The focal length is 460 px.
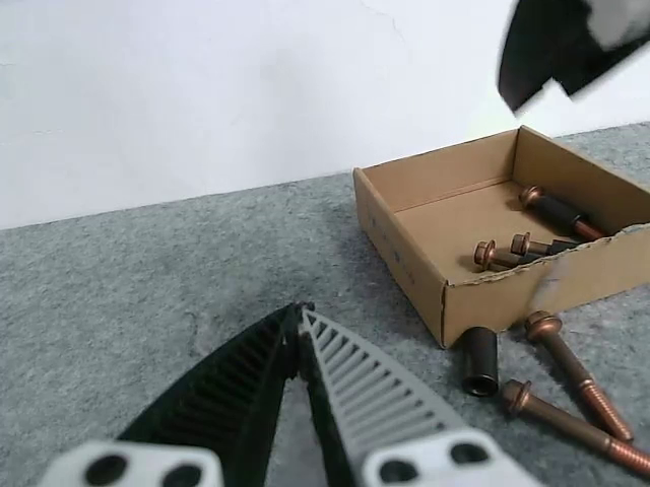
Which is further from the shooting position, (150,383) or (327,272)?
(327,272)

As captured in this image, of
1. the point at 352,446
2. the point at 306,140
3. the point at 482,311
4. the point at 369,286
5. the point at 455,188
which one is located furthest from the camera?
the point at 306,140

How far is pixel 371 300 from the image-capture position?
0.308 m

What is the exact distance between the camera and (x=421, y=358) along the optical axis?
0.861ft

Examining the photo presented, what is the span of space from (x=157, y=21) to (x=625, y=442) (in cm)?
42.9

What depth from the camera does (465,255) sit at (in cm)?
32.9

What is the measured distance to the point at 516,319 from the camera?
0.870ft

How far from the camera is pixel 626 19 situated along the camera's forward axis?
10.8cm

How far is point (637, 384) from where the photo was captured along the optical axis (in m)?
0.229

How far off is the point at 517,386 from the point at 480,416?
0.077ft

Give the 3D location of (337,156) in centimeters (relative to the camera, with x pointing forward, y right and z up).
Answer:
(46.6, 1.3, 8.9)

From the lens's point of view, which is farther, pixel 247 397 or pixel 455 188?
pixel 455 188

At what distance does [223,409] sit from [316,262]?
26.5cm

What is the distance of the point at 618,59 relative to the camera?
11.7 cm

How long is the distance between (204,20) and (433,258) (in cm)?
27.4

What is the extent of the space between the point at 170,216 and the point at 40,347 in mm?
170

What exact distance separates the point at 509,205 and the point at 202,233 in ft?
0.867

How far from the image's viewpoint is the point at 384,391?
97mm

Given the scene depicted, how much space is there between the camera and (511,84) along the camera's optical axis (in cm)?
14.2

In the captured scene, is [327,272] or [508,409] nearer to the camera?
[508,409]

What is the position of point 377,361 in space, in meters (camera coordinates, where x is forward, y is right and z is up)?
(0.107, 0.012, -0.028)

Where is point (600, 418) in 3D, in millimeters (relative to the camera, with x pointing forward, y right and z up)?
(213, 128, -81)

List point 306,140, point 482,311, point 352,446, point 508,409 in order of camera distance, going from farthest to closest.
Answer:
point 306,140 → point 482,311 → point 508,409 → point 352,446
